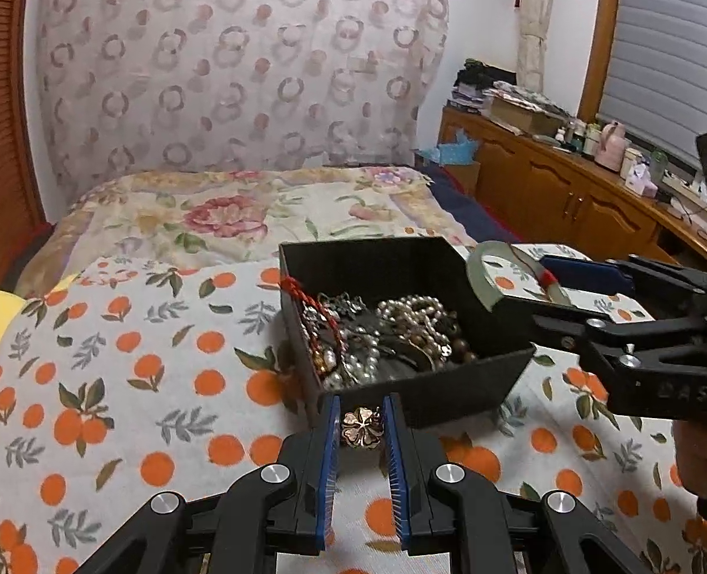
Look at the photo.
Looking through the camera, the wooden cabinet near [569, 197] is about 133 centimetres away.
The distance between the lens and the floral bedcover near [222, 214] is 102 centimetres.
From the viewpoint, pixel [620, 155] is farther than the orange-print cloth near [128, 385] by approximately 107 centimetres.
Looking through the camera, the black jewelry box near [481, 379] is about 19 centimetres away.
